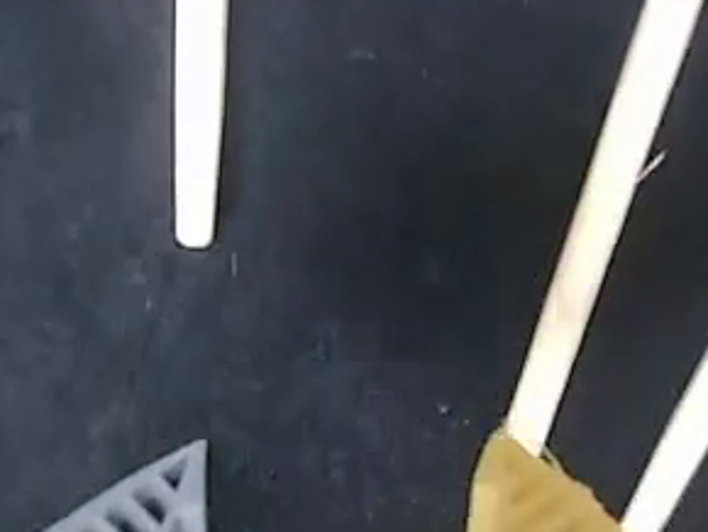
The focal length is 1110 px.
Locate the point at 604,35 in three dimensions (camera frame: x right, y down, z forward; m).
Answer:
(0.029, -0.027, 0.135)

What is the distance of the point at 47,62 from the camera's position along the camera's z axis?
0.132 meters

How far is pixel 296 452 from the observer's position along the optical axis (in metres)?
0.156

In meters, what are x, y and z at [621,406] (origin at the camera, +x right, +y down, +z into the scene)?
(0.037, 0.019, 0.156)

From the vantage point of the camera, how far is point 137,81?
13.4cm

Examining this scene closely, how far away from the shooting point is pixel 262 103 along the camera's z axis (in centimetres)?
13.6

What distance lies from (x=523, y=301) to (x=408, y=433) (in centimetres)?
2.5

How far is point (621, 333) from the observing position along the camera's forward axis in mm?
151

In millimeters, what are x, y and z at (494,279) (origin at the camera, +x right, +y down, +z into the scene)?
(18, 2, 147)

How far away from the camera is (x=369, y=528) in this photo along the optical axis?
0.531 feet

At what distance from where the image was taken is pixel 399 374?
0.152 m

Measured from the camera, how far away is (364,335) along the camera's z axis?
0.489 feet

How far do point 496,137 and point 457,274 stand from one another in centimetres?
1.9

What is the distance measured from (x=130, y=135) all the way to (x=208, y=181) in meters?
0.011

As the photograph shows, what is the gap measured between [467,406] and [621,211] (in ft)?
0.110

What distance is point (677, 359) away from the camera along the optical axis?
15.3 cm

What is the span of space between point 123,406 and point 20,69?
1.88 inches

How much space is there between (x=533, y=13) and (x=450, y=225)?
28mm
